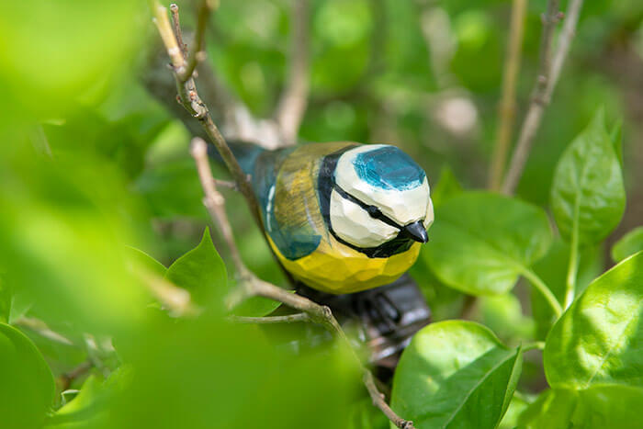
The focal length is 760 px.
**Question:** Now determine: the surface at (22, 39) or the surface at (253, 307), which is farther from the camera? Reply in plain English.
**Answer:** In this photo, of the surface at (22, 39) and the surface at (253, 307), the more distant one is the surface at (253, 307).

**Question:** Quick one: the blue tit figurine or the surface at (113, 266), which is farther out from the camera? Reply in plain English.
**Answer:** Of the surface at (113, 266) and the blue tit figurine, the more remote from the camera is the blue tit figurine.

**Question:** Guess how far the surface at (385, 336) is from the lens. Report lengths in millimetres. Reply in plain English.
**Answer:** The depth of the surface at (385, 336) is 287 mm.

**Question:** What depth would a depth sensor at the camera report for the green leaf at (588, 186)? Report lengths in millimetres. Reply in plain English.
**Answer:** The distance from the camera to the green leaf at (588, 186) comes out to 277 mm.

